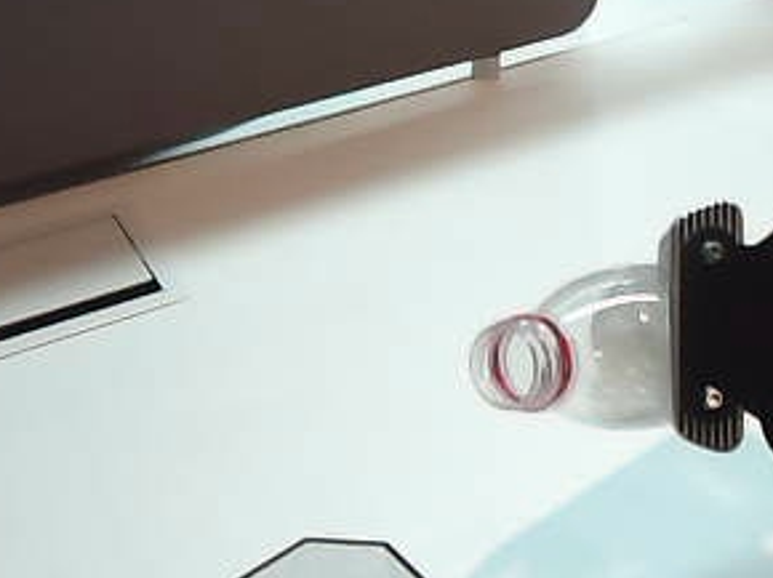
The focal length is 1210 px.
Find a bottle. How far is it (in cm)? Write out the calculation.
Location: (585, 358)
Edges: (566, 287), (573, 417)
Apparent size = √((573 − 566)² + (417 − 287)²) = 130 px
True size ≈ 4.5 cm
Depth = focal length × true size / apparent size = 1210 × 4.5 / 130 = 41.9 cm
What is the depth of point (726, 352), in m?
0.379
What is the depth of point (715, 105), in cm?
93.8
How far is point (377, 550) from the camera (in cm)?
46.5
